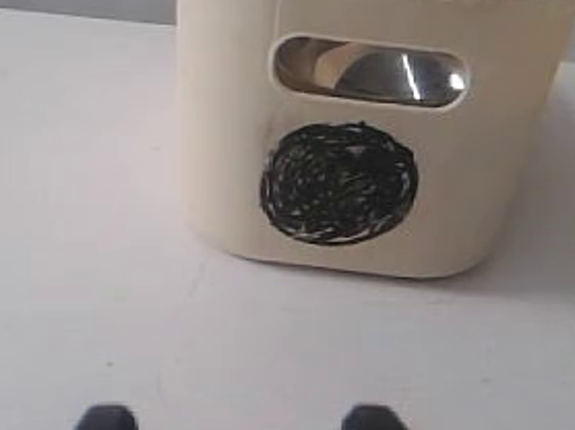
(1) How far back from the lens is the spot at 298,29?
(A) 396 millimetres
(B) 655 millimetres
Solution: (A) 396 millimetres
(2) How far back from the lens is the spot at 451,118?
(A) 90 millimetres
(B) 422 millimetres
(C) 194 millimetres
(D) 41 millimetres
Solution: (B) 422 millimetres
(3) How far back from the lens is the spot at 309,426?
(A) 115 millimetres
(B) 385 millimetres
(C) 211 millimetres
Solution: (B) 385 millimetres
